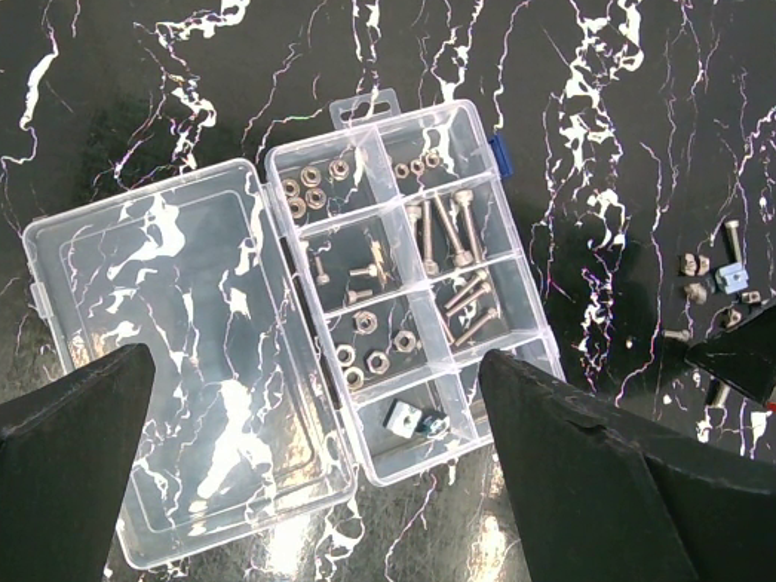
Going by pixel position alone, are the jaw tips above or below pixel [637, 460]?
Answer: The jaw tips appear above pixel [637, 460] in the frame.
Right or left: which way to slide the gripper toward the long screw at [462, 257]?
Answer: Right for the long screw at [462, 257].
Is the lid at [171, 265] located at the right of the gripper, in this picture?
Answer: no
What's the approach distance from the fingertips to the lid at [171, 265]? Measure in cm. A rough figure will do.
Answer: Something like 15 cm.
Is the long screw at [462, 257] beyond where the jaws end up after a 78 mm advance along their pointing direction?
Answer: yes
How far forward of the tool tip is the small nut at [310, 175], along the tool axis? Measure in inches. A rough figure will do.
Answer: 8 in from the fingertips.
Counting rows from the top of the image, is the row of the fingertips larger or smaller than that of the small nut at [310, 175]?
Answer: The row number is larger for the fingertips.
